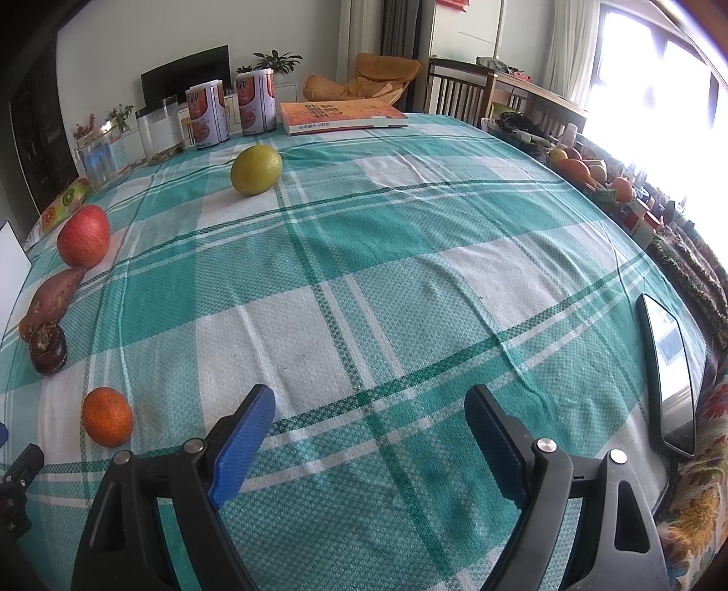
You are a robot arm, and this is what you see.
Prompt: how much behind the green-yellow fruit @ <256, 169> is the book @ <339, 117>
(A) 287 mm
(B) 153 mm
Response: B

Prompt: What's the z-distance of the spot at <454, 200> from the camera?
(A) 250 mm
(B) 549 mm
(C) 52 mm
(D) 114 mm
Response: A

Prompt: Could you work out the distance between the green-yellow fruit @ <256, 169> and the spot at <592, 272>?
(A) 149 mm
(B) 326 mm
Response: B

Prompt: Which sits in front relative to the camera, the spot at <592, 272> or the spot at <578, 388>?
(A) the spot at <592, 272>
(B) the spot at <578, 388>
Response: B

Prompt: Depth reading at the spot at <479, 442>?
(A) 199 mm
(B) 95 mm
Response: B

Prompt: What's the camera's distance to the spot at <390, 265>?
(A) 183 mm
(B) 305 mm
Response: A

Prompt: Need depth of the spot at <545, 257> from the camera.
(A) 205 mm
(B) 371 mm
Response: A

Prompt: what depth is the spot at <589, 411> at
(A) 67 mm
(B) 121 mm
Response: B

